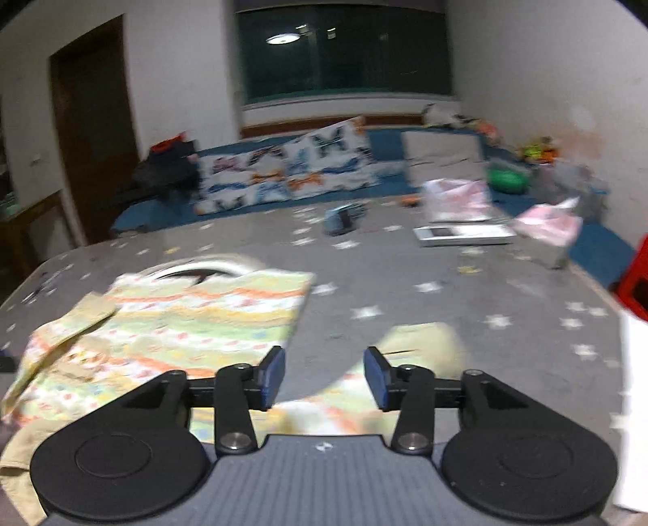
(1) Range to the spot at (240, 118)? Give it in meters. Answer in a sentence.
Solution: From the viewpoint of this photo, the spot at (240, 118) is 2.1m away.
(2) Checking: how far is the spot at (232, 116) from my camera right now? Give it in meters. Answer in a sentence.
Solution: From where the picture was taken, the spot at (232, 116) is about 1.9m away.
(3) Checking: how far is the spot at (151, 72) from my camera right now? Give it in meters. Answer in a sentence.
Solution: From where the picture was taken, the spot at (151, 72) is about 1.5m away.
